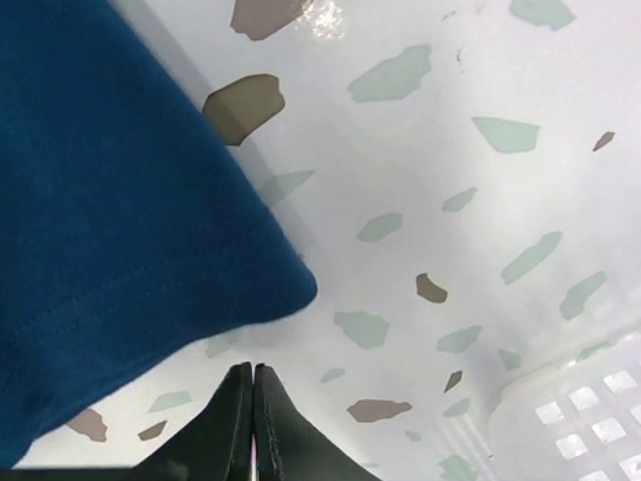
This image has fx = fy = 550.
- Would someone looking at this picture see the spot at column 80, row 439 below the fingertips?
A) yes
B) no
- A
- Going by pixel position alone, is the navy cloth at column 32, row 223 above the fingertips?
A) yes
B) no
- A
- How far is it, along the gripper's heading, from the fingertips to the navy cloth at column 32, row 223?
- 0.007 m
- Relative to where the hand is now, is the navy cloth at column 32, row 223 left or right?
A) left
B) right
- A
